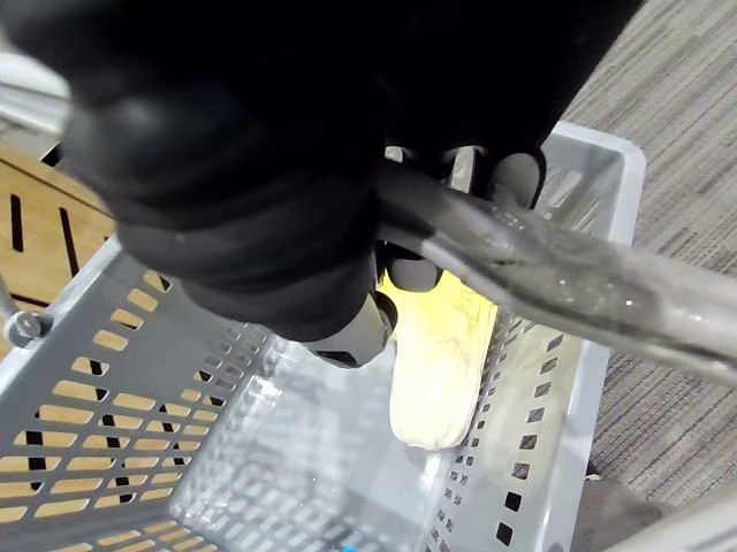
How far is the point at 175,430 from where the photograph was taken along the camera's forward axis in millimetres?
300

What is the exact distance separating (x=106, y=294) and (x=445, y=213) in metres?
0.215

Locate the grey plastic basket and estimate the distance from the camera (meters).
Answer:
(104,461), 0.243 meters

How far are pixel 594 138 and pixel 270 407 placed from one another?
1.100ft

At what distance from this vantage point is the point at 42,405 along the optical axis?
18.9 cm

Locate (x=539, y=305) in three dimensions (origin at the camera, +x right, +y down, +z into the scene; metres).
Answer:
(0.035, 0.003, 0.067)

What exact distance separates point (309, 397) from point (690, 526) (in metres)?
0.287

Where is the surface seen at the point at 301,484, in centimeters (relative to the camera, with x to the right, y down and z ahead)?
(-5.3, 17.8, 31.6)

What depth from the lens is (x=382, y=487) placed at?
12.02 inches

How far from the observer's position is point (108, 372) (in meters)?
0.221

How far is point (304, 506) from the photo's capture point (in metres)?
0.309

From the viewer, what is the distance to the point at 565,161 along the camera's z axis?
21.3 centimetres

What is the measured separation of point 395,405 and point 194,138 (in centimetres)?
26.1

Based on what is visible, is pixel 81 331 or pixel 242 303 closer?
pixel 242 303

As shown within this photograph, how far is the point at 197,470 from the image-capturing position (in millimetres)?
331

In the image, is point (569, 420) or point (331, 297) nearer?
point (331, 297)

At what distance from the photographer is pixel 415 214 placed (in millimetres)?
71

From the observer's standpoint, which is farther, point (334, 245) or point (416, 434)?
point (416, 434)
